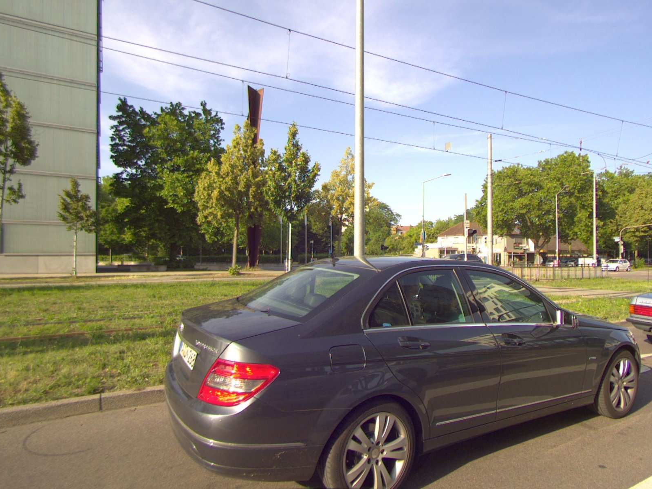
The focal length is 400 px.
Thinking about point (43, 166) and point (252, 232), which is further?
point (252, 232)

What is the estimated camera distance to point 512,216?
64.3 m

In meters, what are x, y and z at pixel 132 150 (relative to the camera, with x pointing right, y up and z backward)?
(-18.33, 8.60, -38.30)

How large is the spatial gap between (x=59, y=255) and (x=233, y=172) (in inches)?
589

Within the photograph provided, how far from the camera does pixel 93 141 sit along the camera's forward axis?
107 ft

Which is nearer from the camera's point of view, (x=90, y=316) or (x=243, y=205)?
(x=90, y=316)

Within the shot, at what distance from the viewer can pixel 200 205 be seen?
31945 mm

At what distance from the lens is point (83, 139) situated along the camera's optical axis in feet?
105

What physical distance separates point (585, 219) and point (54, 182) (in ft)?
203

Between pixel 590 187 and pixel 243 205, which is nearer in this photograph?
pixel 243 205

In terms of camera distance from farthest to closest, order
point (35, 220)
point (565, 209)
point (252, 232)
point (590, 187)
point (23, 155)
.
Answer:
1. point (565, 209)
2. point (590, 187)
3. point (252, 232)
4. point (35, 220)
5. point (23, 155)

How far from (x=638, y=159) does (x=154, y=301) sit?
70.4ft

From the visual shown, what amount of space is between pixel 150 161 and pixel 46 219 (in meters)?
13.3

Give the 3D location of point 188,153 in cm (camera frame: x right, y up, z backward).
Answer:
(-1223, 776, -3576)

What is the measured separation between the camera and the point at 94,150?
32.6m

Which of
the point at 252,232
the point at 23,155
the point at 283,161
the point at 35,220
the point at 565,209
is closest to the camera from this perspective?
the point at 23,155

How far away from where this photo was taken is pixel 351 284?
248 centimetres

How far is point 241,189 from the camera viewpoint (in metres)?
33.8

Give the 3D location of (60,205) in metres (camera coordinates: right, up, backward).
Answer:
(-17.16, 2.43, -26.14)

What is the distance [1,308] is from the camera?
9432mm

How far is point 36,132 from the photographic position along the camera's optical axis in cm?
3069

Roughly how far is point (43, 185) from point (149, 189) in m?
7.59

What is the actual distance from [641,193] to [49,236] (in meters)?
71.0
